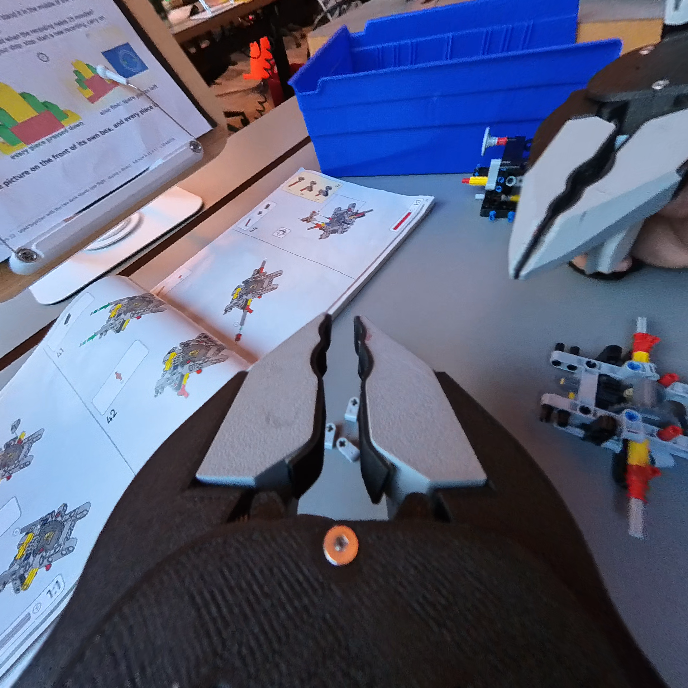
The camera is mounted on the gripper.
The camera is separated from the blue bin at (x=428, y=123) by 296mm.
The direct distance between the blue bin at (x=428, y=123) and the half-built model at (x=618, y=405) works out to 302mm.
The camera's distance to the half-built model at (x=618, y=405) is greater than its distance to point (x=205, y=679) by 116mm.
For point (x=512, y=473) versus point (x=55, y=602), closer to the camera is point (x=512, y=473).
The segment joining the open booklet at (x=297, y=253) and the grey table at (x=465, y=305) has a length of 170mm.
